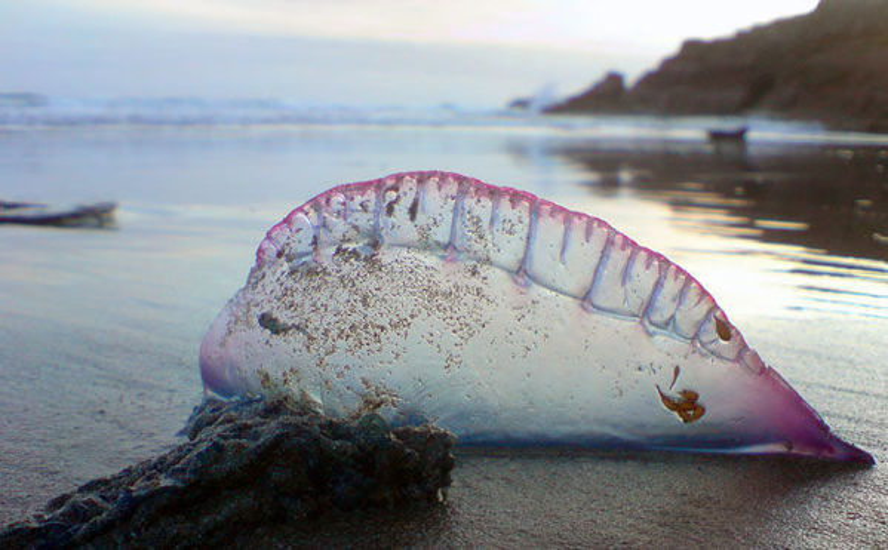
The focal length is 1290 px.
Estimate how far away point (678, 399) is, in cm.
32.0
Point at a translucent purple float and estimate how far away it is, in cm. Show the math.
Location: (497, 326)
Edges: (248, 279), (870, 457)
Size in the image = √((870 - 248)² + (457 - 279)²) = 647 px
Real size ≈ 16.0 cm
Depth = focal length × real size / size in the image = 1290 × 16.0 / 647 = 31.9 cm
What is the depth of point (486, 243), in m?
0.317
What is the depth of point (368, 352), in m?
0.317
